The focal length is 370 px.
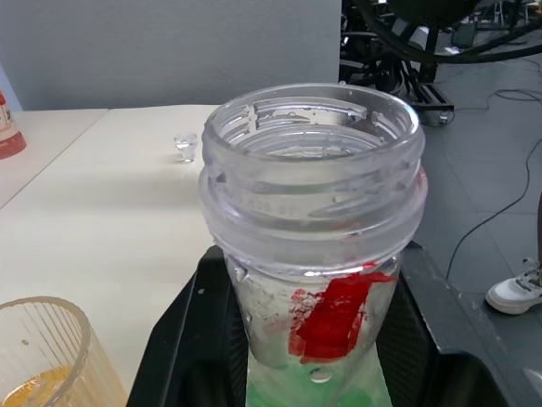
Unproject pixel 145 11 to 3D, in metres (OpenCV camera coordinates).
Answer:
(-0.206, -0.314, 0.595)

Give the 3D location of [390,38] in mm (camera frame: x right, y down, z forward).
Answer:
(75, -104, 231)

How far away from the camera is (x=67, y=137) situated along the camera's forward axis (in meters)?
0.537

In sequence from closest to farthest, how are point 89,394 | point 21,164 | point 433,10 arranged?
point 89,394, point 433,10, point 21,164

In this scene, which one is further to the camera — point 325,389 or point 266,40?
point 266,40

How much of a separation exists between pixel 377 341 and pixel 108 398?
144mm

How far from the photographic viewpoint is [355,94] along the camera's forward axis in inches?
2.76

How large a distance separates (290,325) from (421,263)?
0.027 m

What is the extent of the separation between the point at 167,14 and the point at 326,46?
264mm

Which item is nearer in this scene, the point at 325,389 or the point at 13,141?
the point at 325,389

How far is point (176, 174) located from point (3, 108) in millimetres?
262

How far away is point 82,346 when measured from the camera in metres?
0.145

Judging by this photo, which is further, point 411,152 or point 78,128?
point 78,128

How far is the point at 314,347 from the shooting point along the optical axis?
0.064 m

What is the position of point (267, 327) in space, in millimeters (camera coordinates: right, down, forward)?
(-1, 22, 65)

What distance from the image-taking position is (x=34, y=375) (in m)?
0.177

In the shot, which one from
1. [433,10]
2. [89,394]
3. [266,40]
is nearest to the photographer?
[89,394]

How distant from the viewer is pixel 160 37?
24.22 inches

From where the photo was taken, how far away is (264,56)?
61.8 centimetres

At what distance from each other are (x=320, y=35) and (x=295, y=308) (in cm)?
60.9

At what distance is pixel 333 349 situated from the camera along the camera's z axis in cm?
6.4

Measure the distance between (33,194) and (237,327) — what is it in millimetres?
437

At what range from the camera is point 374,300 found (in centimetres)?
6.1
